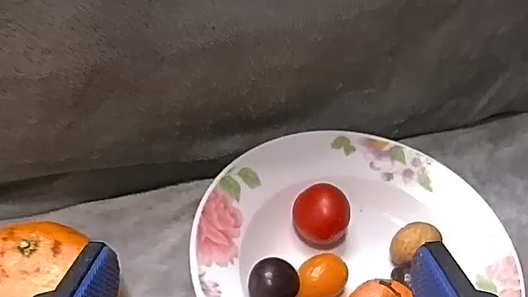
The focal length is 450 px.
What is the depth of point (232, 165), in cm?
24.6
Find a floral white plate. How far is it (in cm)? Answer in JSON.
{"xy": [221, 226], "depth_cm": 22.3}
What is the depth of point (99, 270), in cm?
10.1
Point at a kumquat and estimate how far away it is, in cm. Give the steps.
Location: (321, 276)
Edge pixels: (298, 274), (347, 280)
Size in pixels = sqrt((347 - 298)**2 + (280 - 274)**2) = 49 px
Physical size ~ 2.4 cm
Distance from the camera = focal length * physical size / size in pixels = 450 * 2.4 / 49 = 22.0 cm
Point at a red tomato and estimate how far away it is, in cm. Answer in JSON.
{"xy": [321, 214], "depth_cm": 23.5}
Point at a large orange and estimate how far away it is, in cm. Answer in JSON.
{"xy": [29, 278], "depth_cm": 15.1}
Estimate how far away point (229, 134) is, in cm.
26.4
